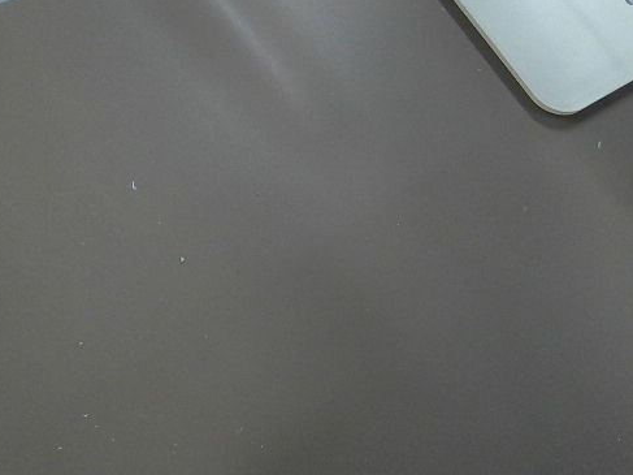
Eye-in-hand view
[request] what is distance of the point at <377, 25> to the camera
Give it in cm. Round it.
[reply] That's 57 cm.
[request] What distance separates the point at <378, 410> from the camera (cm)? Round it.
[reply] That's 44 cm.
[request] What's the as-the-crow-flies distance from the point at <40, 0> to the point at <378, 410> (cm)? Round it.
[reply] Roughly 44 cm in a straight line.
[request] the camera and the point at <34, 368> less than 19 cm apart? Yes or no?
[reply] no
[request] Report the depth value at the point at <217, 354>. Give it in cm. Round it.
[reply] The camera is 44 cm from the point at <217, 354>.
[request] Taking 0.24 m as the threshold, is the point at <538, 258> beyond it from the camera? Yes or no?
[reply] yes
